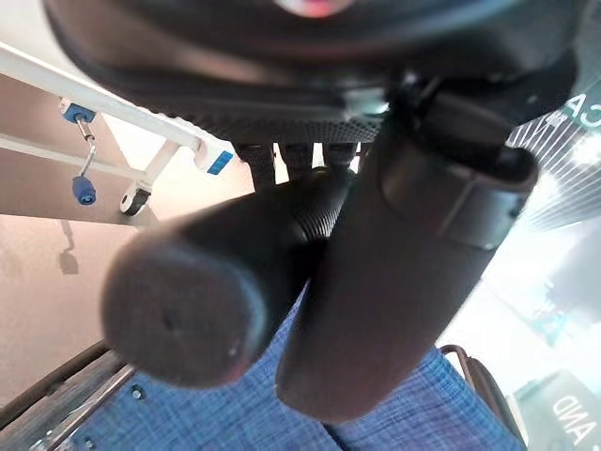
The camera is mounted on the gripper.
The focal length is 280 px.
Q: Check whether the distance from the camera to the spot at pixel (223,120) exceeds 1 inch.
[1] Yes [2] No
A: [1] Yes
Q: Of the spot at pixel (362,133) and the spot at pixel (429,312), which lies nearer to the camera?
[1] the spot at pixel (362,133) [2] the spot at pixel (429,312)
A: [2] the spot at pixel (429,312)
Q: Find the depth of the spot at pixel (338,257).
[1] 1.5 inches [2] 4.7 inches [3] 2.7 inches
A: [3] 2.7 inches
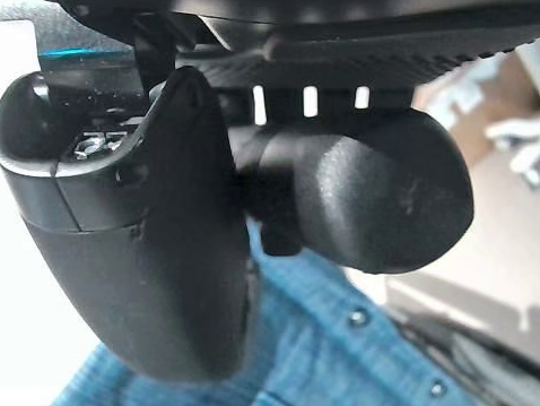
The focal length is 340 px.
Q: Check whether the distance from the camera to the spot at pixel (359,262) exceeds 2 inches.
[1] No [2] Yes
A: [2] Yes
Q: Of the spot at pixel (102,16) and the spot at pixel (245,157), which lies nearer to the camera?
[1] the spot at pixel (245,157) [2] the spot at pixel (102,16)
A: [2] the spot at pixel (102,16)
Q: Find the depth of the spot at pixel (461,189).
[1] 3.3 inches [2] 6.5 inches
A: [1] 3.3 inches
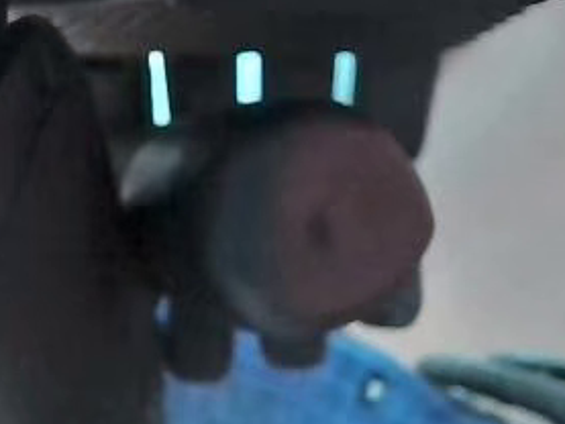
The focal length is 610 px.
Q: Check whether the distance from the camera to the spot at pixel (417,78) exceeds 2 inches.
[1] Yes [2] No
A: [1] Yes
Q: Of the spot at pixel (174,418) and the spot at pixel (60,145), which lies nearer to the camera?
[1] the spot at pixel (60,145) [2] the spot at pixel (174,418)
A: [1] the spot at pixel (60,145)
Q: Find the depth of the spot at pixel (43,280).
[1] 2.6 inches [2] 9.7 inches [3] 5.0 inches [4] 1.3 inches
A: [1] 2.6 inches
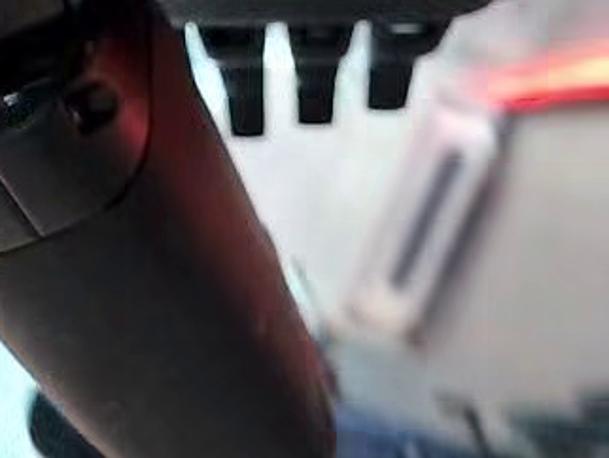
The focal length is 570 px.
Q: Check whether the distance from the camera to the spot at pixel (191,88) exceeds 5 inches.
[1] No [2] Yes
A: [1] No
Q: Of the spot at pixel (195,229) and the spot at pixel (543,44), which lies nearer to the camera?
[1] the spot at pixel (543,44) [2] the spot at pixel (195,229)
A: [2] the spot at pixel (195,229)
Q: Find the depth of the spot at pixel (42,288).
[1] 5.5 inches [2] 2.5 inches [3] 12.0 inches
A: [2] 2.5 inches
